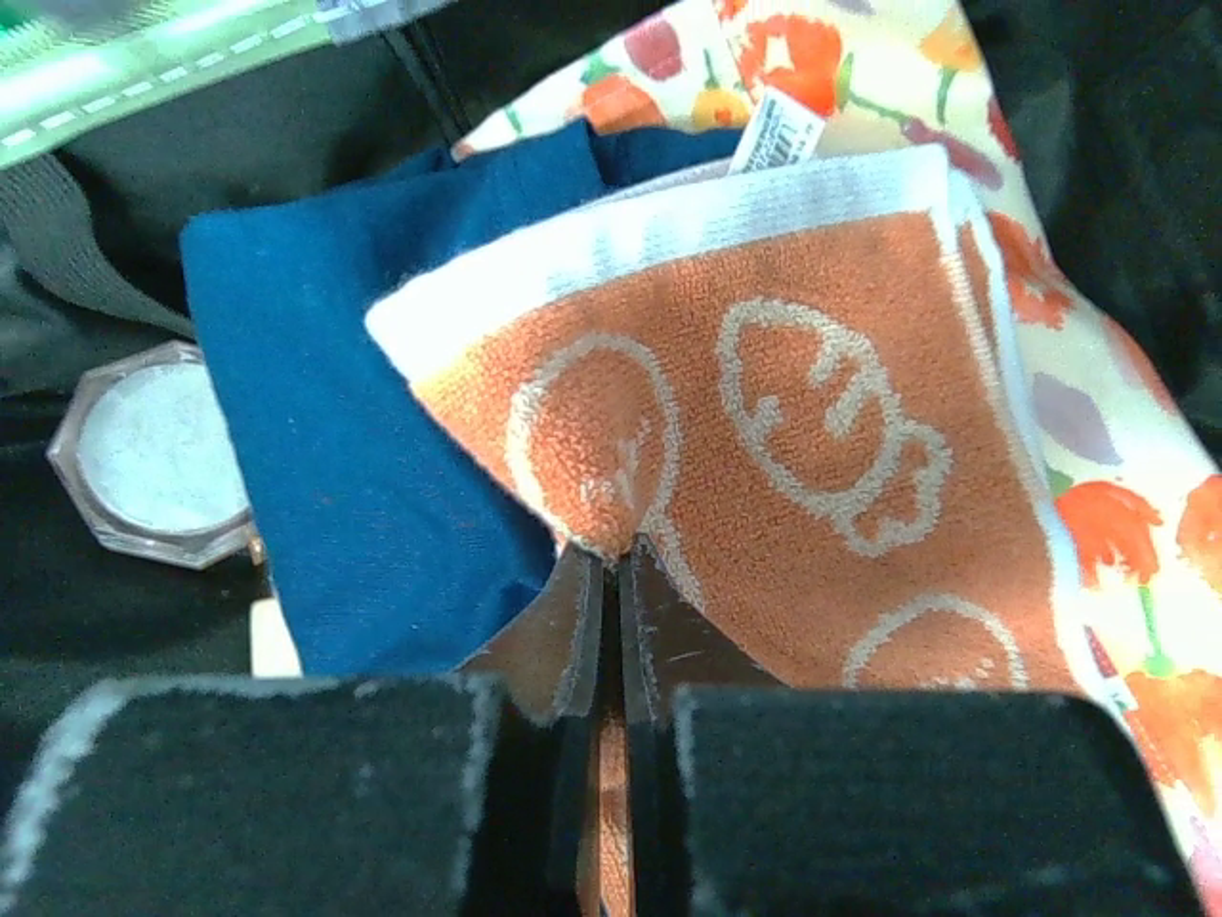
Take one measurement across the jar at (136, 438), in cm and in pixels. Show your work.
Real span ≈ 6.4 cm
Endpoints: (110, 365), (181, 566)
Span in pixels = sqrt((181 - 110)^2 + (566 - 365)^2) = 213 px
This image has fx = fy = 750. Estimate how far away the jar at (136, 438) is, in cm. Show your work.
Depth = focal length * real span / span in pixels = 750 * 6.4 / 213 = 22.5 cm
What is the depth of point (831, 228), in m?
0.16
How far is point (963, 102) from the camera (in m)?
0.23
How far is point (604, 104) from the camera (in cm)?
22.6
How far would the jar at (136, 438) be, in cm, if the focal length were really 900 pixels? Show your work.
Depth = focal length * real span / span in pixels = 900 * 6.4 / 213 = 27.0 cm
